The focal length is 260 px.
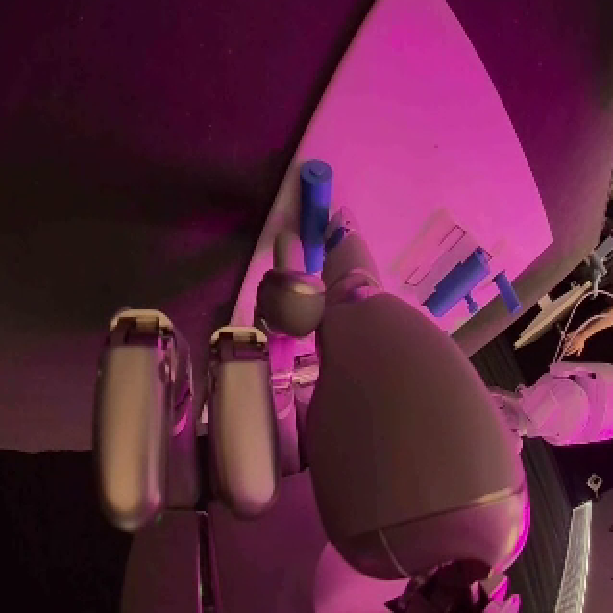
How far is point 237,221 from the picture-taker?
0.126 m

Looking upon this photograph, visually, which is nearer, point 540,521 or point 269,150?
point 269,150

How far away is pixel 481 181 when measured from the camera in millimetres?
145

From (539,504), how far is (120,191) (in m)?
2.455

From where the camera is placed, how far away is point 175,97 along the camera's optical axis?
77 mm

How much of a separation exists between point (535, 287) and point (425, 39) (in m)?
0.559

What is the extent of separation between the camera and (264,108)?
0.091 metres

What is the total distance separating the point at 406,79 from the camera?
0.292ft

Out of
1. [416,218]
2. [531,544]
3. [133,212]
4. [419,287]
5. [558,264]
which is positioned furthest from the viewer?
[531,544]

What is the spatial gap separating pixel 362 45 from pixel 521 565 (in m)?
2.017

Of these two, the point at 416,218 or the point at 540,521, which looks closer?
the point at 416,218

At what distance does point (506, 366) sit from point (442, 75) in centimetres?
236.4

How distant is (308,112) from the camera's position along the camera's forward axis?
0.316 feet

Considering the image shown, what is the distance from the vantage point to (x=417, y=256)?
0.177m

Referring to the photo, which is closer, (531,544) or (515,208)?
(515,208)

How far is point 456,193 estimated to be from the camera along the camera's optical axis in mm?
148

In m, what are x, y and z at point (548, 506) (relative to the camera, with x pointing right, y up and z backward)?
(1.910, -1.307, -1.232)

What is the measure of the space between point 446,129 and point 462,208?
66 millimetres

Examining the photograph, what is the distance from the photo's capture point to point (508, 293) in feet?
0.799

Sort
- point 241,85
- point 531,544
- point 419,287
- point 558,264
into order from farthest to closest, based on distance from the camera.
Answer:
point 531,544
point 558,264
point 419,287
point 241,85

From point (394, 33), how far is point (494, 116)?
0.083m

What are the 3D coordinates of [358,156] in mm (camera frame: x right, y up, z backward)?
(23, 57, -113)

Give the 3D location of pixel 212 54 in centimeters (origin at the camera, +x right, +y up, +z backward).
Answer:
(-3.4, 6.9, -7.1)
